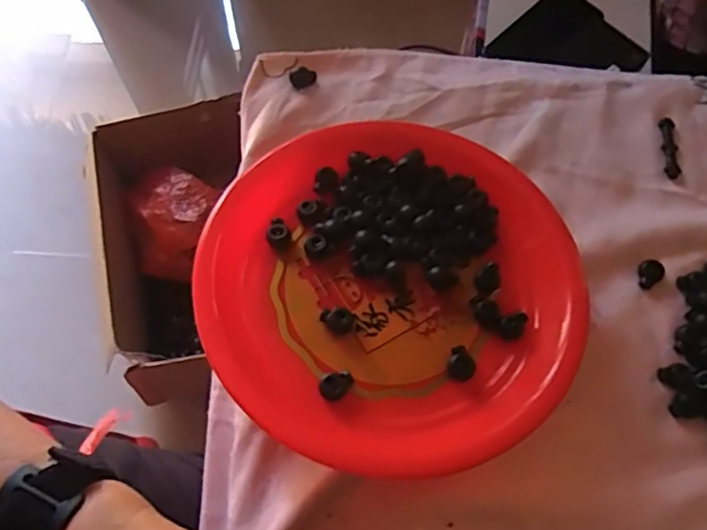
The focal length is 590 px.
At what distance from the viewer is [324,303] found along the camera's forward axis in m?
0.412

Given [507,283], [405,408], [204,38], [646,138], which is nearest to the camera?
[405,408]

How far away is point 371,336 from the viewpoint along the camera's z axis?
40.0 centimetres

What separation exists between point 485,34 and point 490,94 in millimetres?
247

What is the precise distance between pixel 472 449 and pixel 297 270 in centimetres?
16.8

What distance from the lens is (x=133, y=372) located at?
0.714 meters

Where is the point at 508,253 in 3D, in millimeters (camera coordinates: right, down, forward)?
(113, -9, 431)

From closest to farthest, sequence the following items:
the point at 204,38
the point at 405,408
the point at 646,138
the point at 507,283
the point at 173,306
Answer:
the point at 405,408, the point at 507,283, the point at 646,138, the point at 173,306, the point at 204,38

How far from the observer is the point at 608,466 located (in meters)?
0.396

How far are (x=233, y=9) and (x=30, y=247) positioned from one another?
3.159 ft

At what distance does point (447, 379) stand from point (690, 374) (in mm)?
174

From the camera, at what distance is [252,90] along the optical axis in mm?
494

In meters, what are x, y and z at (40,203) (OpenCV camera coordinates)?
(-0.494, -0.097, 0.933)

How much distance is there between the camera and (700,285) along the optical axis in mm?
436

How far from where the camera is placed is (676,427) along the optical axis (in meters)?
0.406

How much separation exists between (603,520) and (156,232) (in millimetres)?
694

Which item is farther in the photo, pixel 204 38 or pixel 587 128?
pixel 204 38

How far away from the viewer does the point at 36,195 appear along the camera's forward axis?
3.060ft

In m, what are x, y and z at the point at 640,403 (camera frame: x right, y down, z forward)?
(0.200, 0.096, 0.411)

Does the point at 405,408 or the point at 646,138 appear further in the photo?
the point at 646,138

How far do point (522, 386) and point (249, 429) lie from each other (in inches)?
7.18

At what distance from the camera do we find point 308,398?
373mm

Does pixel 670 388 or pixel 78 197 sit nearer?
pixel 670 388
